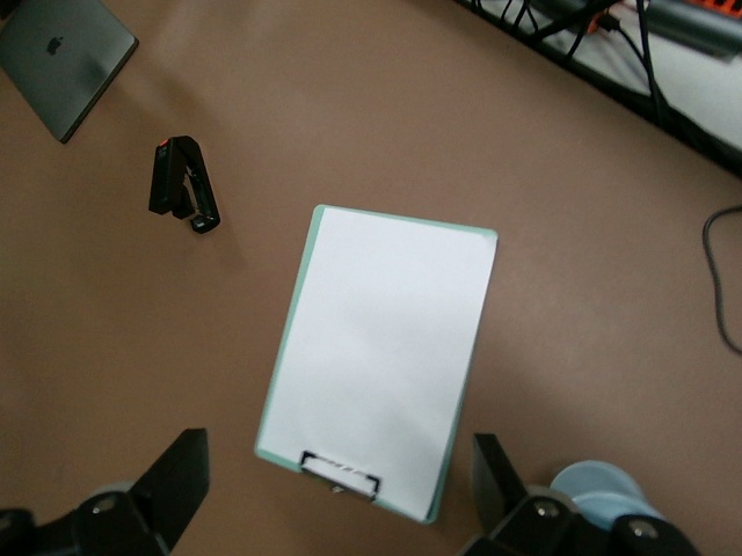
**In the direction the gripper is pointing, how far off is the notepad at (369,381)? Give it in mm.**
321 millimeters

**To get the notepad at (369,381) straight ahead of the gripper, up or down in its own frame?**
down

